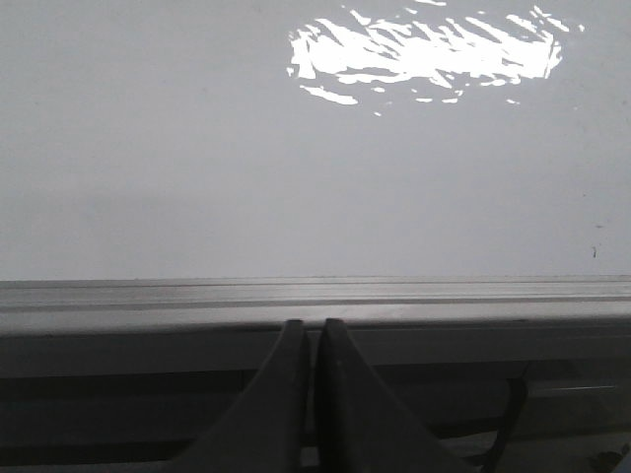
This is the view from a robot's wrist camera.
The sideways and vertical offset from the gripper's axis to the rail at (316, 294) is 0.1 inches right and 0.8 inches down.
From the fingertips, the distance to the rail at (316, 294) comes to 2.7 inches.
